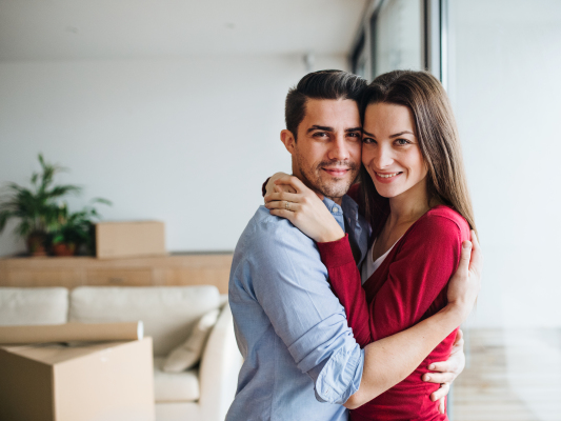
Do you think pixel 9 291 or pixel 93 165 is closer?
pixel 9 291

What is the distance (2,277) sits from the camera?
13.4 feet

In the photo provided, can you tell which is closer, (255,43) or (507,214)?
(507,214)

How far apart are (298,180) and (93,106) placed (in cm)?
414

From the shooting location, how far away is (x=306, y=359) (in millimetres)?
880

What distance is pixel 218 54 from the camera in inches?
174

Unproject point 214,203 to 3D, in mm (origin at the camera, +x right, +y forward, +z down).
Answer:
(-697, 4547, -72)

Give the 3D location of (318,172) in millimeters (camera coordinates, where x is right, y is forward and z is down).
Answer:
(98, 1112, -99)

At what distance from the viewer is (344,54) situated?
14.7 ft

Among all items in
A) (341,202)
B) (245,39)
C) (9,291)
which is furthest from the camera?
(245,39)

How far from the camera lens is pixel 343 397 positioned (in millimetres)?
887

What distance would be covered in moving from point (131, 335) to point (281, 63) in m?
3.62

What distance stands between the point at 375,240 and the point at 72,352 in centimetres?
100

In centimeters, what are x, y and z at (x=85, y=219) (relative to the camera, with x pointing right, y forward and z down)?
(-201, 448, 9)

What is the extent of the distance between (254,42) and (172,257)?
2154mm

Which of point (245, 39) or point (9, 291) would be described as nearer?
point (9, 291)

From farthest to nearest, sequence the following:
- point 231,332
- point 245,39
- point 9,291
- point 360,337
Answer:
point 245,39
point 9,291
point 231,332
point 360,337

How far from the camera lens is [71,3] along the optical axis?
3.10 meters

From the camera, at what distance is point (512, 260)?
4.38 ft

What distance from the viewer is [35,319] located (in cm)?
317

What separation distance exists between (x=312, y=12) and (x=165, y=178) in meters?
2.25

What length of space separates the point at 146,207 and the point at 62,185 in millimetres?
918

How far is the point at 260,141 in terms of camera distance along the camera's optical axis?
4.52 metres
